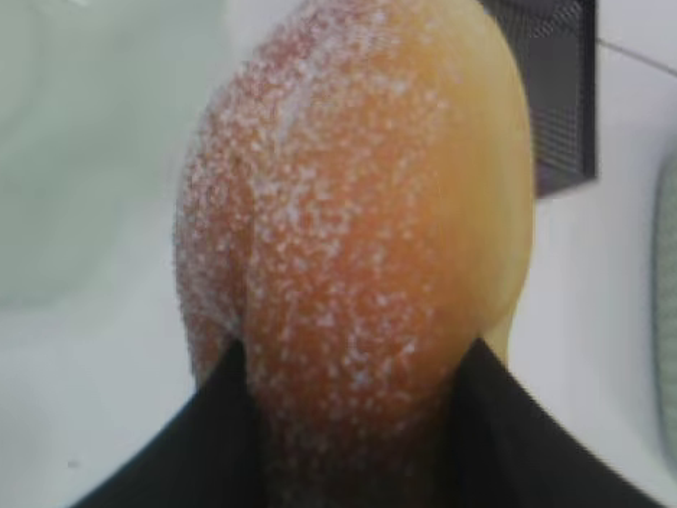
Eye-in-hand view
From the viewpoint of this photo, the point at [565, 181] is 24.3 cm away.
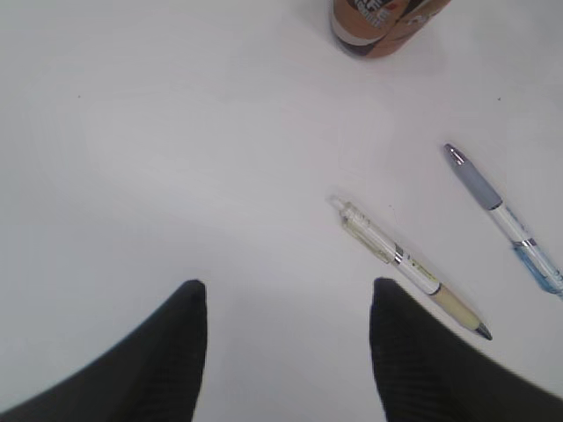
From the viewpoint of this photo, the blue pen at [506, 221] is 30.8 cm away.
